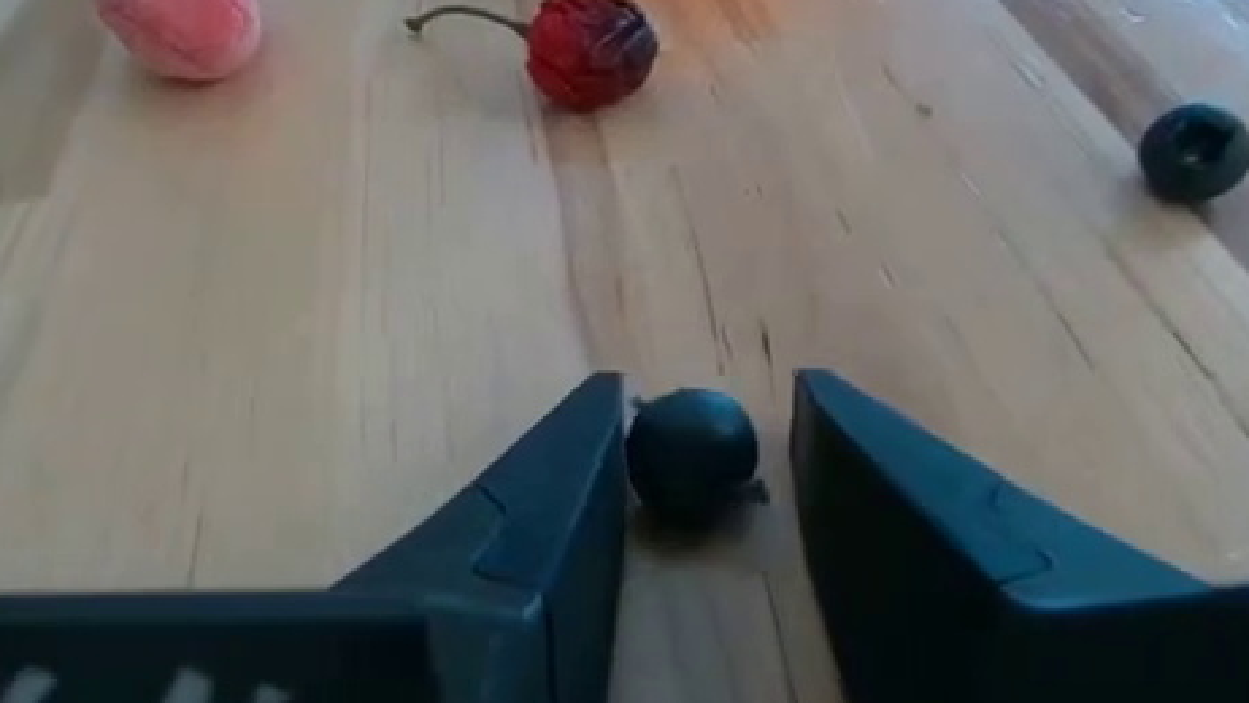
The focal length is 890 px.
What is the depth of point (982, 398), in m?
0.12
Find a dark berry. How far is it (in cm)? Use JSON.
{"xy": [1196, 155], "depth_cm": 13.8}
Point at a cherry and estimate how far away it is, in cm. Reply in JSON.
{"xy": [585, 47], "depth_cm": 15.5}
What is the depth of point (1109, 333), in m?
0.12
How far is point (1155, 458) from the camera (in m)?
0.11
